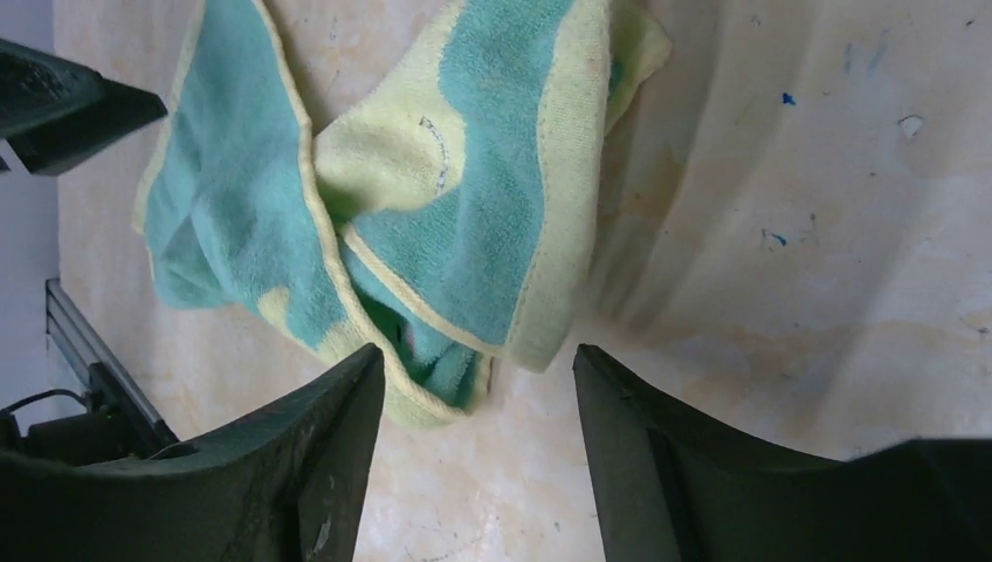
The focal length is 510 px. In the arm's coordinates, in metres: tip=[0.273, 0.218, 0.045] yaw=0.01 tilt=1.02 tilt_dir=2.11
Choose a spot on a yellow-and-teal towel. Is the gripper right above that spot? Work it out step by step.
Yellow-and-teal towel: at (468, 199)
Where the gripper would land: (499, 350)
Error right in the image ≈ -0.007 m
Error up in the image ≈ 0.046 m
Image right, in the arm's axes = (cos(yaw), sin(yaw)) = (cos(0.01), sin(0.01)) = (1.000, 0.010)
Image up, in the arm's axes = (-sin(yaw), cos(yaw)) = (-0.010, 1.000)
Move = error right × image right + error up × image up = -0.007 × (1.000, 0.010) + 0.046 × (-0.010, 1.000) = (-0.007, 0.046) m
New position = tip + move = (0.273, 0.218) + (-0.007, 0.046) = (0.266, 0.264) m
Distance to move = √((-0.007)² + 0.046²) = 0.047 m
Lined up (within 0.02 m)? 0.047 ≥ 0.02, so no
